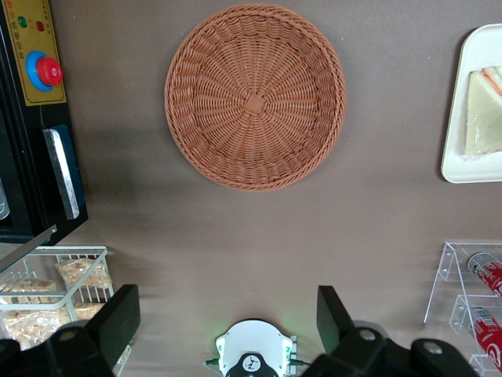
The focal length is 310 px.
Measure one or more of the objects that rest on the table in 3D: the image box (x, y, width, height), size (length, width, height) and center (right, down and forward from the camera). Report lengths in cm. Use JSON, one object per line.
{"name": "round wicker basket", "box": [165, 4, 180, 187], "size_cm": [28.3, 28.3, 5.9], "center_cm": [0.4, -14.2, 51.6]}

